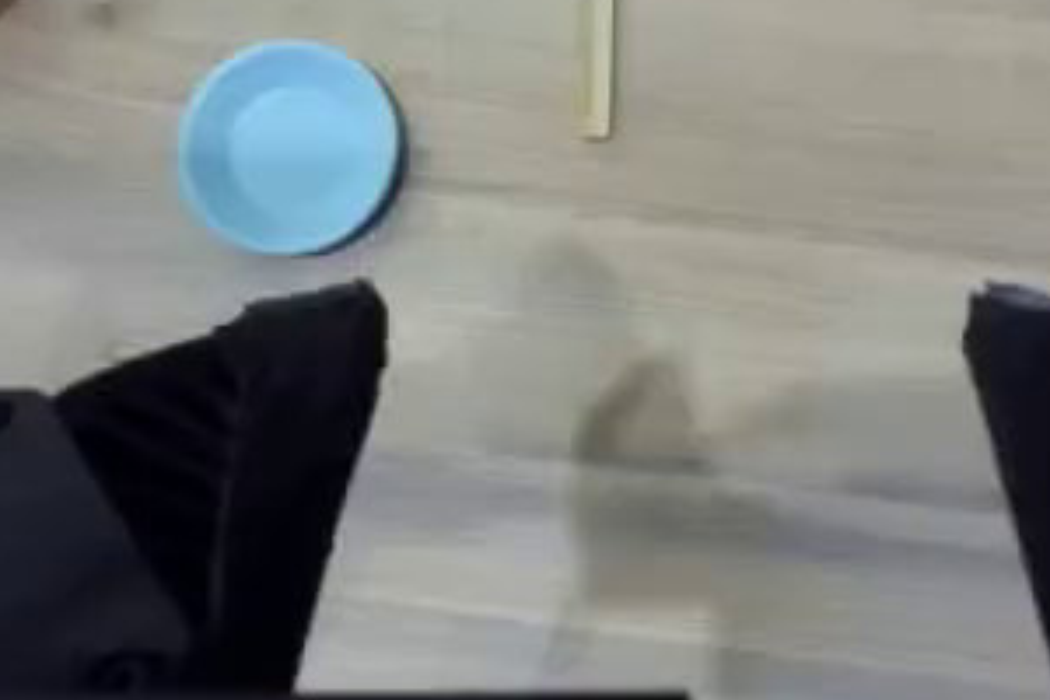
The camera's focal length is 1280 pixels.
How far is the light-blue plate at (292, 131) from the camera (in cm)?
46.0
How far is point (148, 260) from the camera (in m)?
0.464
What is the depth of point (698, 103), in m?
0.470
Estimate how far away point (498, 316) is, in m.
0.459
